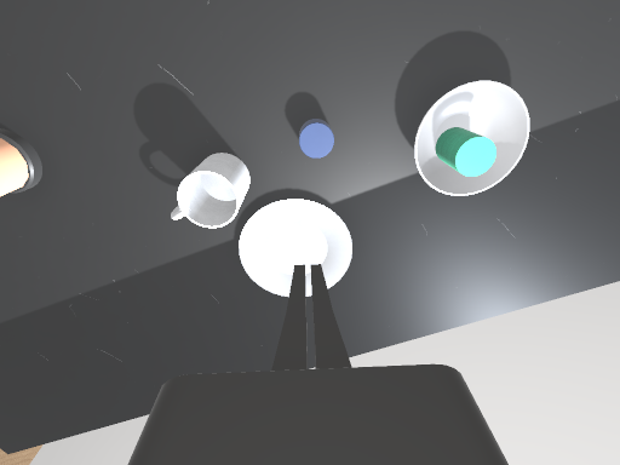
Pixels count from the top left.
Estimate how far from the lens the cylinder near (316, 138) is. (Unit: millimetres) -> 435 millimetres
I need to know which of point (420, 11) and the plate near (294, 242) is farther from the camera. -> the plate near (294, 242)
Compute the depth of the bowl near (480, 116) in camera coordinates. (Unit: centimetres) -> 45.5 centimetres
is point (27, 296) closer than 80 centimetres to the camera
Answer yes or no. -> yes
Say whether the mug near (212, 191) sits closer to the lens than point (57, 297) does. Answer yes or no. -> yes
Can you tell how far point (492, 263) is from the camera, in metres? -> 0.571 metres
